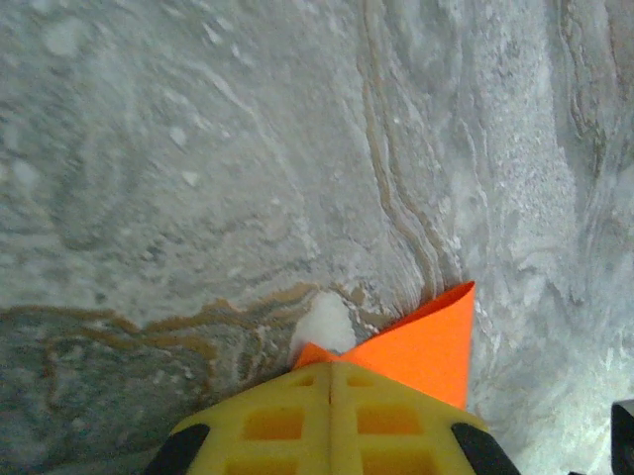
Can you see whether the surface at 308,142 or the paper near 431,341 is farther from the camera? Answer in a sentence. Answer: Checking the surface at 308,142 against the paper near 431,341, the farther from the camera turns out to be the paper near 431,341.
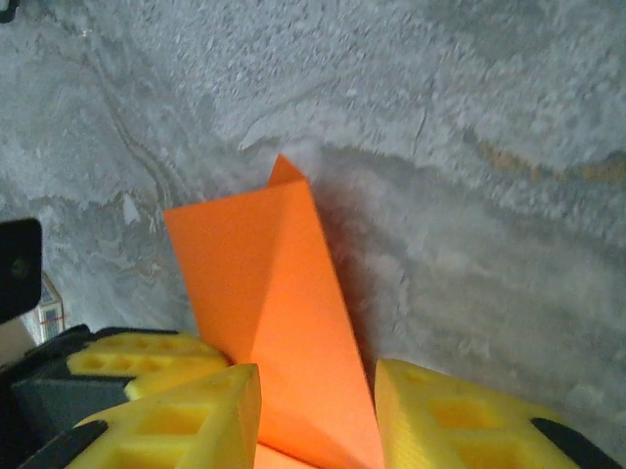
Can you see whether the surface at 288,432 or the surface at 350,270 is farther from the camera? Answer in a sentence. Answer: Checking the surface at 288,432 against the surface at 350,270, the farther from the camera turns out to be the surface at 288,432.
